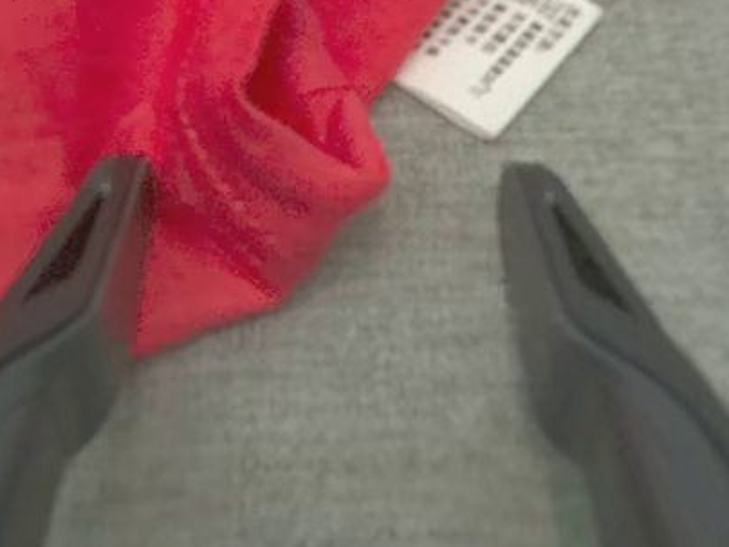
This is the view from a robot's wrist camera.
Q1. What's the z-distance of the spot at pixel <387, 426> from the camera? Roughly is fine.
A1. about 10 centimetres

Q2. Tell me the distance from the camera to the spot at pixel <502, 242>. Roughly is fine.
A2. about 10 centimetres

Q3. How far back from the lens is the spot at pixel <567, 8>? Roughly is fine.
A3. about 11 centimetres

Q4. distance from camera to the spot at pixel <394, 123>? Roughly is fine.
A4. about 11 centimetres

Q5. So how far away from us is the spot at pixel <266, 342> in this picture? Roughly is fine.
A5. about 10 centimetres

